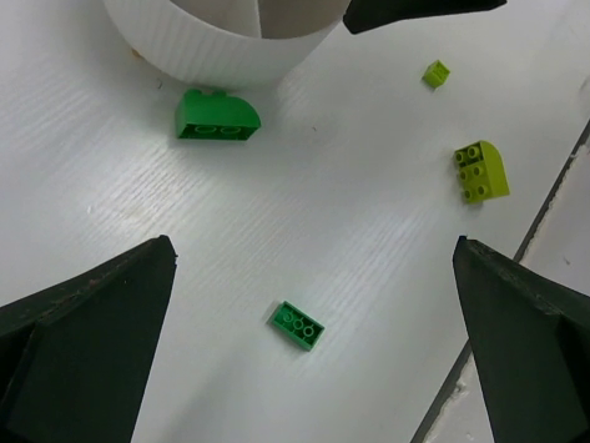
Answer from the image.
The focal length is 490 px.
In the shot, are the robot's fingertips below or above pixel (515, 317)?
Above.

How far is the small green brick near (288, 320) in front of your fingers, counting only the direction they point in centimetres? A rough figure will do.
6 cm.

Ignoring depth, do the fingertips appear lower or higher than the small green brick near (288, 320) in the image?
Higher.

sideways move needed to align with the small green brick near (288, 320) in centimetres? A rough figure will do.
Left by 2 cm.

